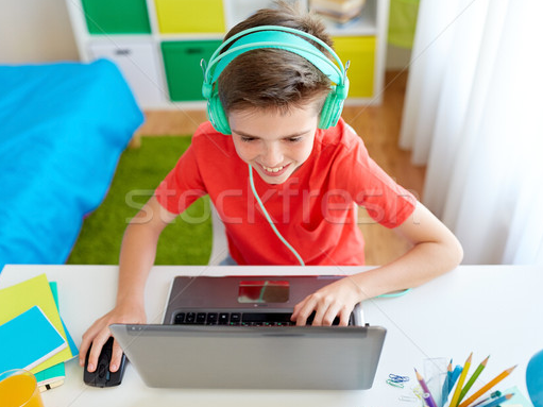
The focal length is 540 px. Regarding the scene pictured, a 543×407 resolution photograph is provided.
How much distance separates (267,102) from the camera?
832mm

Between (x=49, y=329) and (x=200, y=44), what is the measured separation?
194 centimetres

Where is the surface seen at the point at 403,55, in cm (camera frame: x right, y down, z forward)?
(71, -80, 290)

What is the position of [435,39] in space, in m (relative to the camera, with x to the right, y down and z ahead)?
(0.61, -0.61, 2.01)

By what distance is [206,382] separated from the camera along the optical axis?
76 cm

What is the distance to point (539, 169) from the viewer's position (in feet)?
4.54

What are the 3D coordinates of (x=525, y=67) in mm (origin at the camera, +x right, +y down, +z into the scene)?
(642, -344, 1353)

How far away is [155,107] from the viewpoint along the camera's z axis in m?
2.83

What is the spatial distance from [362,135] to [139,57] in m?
1.15

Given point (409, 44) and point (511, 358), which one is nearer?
point (511, 358)

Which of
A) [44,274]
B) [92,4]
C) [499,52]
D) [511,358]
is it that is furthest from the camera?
[92,4]

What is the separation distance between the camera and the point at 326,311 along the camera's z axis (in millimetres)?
836

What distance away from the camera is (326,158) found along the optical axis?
102 cm

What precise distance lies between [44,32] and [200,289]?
244 centimetres

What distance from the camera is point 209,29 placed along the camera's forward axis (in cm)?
252

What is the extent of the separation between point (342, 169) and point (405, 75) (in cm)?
212

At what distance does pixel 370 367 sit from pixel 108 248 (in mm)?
1492

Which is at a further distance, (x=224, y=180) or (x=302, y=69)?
(x=224, y=180)

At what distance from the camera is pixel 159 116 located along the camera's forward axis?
2.79 meters

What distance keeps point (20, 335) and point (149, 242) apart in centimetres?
28

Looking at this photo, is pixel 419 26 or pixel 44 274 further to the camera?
pixel 419 26

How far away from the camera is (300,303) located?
0.85m

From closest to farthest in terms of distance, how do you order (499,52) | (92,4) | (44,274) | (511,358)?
(511,358), (44,274), (499,52), (92,4)
